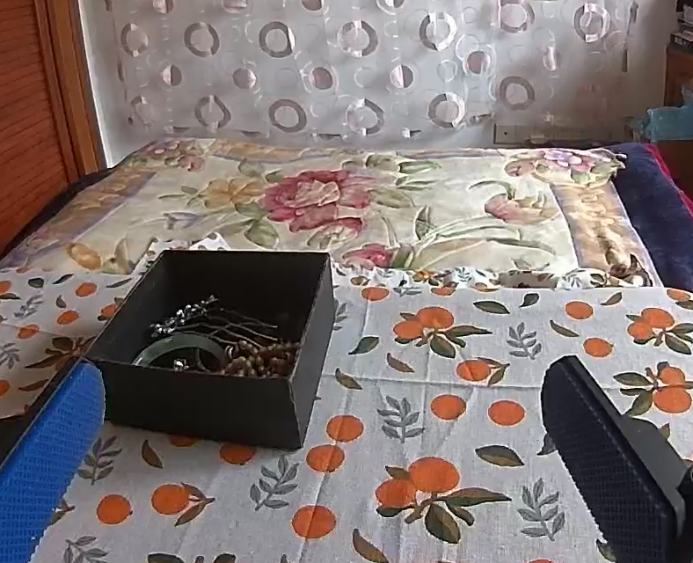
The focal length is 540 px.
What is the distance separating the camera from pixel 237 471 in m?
0.287

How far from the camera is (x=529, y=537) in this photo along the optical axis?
0.237 meters

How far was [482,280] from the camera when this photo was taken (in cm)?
90.5

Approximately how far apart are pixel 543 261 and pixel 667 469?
92.3cm

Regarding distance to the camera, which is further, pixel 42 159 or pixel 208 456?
pixel 42 159

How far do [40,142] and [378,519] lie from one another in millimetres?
1322

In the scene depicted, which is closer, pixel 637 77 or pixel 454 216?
pixel 454 216

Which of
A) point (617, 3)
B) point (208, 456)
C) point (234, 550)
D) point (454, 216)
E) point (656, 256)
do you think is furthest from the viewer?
point (617, 3)

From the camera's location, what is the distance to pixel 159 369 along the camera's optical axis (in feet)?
0.908

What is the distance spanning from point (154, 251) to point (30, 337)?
26.46 inches

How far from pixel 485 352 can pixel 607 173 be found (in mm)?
1088

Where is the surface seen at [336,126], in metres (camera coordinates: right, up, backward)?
(-0.040, 0.638, -2.174)

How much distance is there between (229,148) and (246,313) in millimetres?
1228

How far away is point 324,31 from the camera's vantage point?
1.966 metres

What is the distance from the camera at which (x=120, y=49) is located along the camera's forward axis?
6.807 ft

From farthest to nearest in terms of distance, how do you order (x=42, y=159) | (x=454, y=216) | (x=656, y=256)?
(x=42, y=159)
(x=454, y=216)
(x=656, y=256)

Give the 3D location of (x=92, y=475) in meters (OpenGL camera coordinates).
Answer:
(-0.147, -0.119, -0.282)

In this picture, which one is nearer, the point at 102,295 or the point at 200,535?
the point at 200,535

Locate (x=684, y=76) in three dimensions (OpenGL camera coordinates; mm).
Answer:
(1313, 733, -1676)

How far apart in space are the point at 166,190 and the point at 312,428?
1.088m

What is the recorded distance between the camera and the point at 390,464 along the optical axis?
28.7 cm

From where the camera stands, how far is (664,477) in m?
0.072

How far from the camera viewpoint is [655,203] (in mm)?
1082
